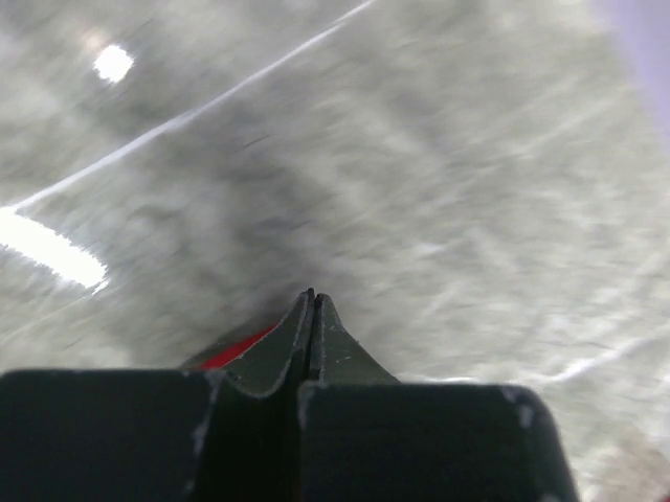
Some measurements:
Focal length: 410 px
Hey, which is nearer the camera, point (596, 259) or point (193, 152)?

point (193, 152)

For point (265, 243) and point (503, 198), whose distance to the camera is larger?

point (503, 198)

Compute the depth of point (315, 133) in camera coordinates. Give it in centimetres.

14.7 centimetres

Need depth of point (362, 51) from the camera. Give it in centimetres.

14.3 centimetres

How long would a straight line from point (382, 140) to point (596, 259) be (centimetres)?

14.6 centimetres

